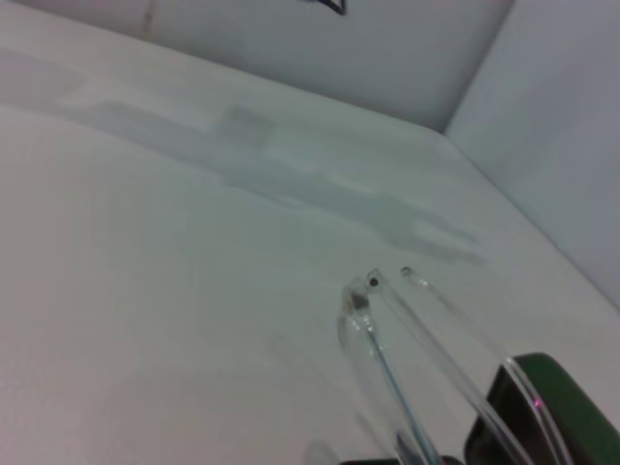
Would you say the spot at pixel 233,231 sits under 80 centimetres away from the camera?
Yes
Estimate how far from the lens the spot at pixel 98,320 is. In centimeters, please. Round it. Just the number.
25
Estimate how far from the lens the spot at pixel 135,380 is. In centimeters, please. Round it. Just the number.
23
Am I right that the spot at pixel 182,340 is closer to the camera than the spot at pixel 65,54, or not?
Yes
